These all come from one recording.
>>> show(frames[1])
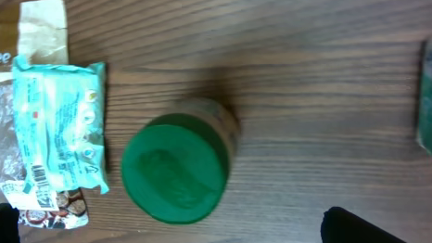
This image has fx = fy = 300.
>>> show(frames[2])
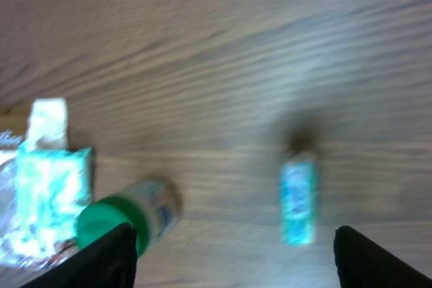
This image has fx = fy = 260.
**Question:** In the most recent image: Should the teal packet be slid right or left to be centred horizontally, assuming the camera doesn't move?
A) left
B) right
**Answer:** A) left

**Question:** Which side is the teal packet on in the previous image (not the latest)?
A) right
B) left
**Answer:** B) left

